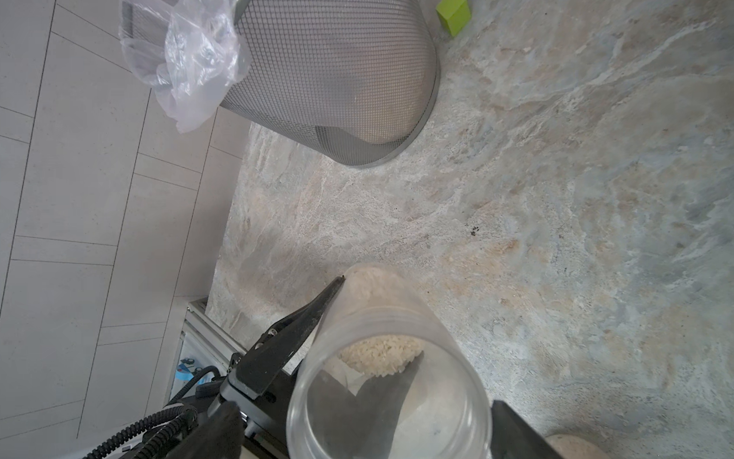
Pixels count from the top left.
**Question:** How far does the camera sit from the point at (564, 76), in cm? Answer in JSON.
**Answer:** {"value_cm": 34}

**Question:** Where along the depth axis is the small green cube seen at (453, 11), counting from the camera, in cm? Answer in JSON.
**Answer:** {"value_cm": 39}

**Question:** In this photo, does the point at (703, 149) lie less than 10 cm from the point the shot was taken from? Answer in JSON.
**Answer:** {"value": false}

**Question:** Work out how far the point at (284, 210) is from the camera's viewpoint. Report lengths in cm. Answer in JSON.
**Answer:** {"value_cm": 56}

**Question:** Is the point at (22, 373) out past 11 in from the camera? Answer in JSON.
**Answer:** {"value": true}

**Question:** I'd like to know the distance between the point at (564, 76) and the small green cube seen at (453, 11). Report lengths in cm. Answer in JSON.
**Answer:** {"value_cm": 16}

